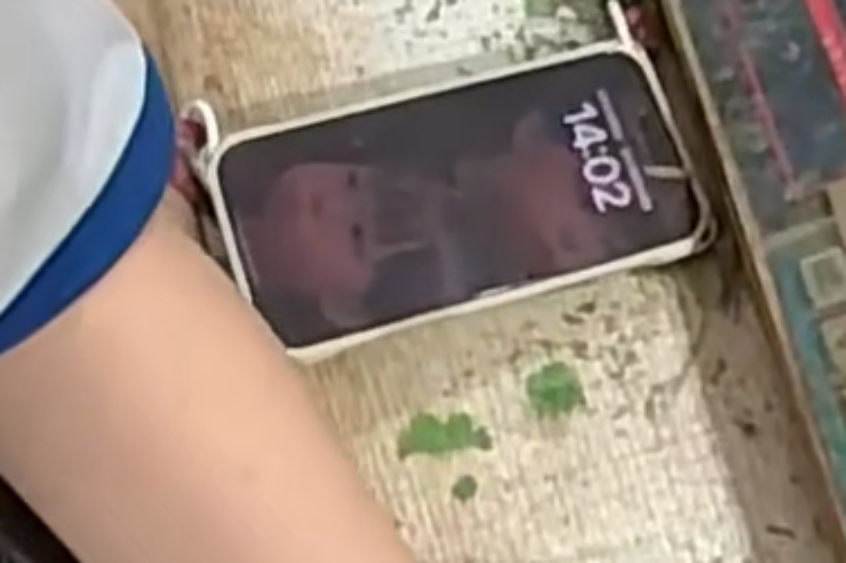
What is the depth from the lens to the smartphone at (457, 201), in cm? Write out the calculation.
Edges: (225, 258), (679, 138)
True size parallel to the image plane ≈ 16.3 cm
Size in pixels = sqrt((679 - 225)^2 + (258 - 138)^2) = 470 px
Focal length ≈ 1450 px
Distance = focal length * true size / size in pixels = 1450 * 16.3 / 470 = 50.3 cm
